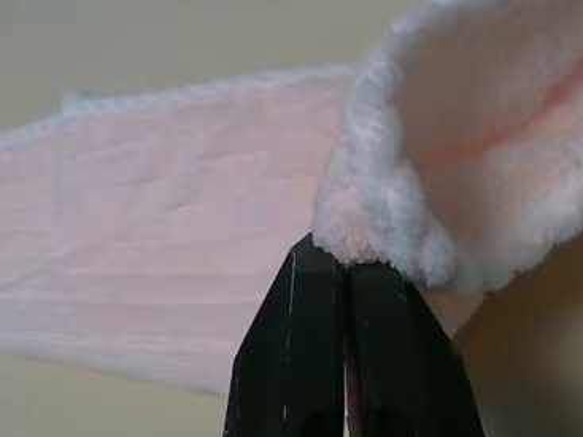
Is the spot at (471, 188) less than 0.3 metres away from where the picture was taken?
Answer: yep
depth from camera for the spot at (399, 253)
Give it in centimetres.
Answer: about 11.0 centimetres
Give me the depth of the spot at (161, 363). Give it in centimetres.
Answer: about 18.9 centimetres
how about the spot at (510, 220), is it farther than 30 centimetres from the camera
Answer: nope
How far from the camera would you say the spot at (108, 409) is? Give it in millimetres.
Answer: about 195 millimetres
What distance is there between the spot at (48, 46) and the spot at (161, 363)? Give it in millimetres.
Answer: about 301 millimetres
